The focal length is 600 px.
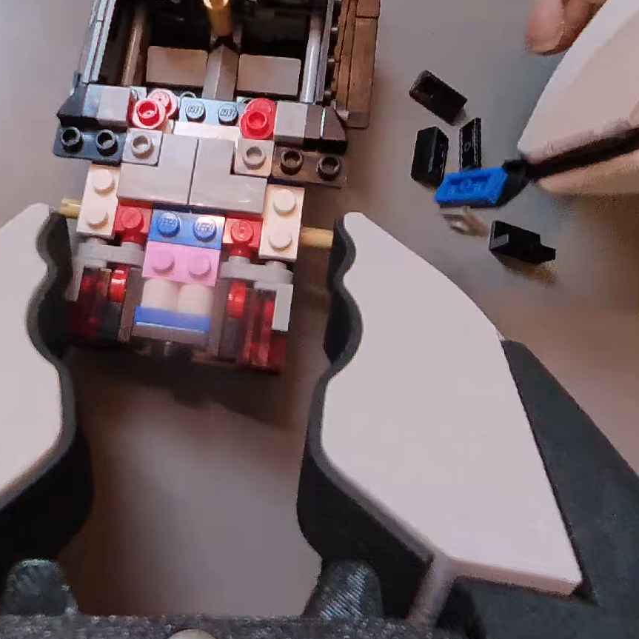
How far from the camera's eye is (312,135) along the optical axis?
12.4cm

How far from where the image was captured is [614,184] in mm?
148

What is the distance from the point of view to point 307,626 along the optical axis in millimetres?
56

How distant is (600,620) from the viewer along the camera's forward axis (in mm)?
67

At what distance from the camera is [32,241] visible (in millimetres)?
101

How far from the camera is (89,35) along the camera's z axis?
0.123 meters

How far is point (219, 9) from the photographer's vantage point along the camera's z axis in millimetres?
127
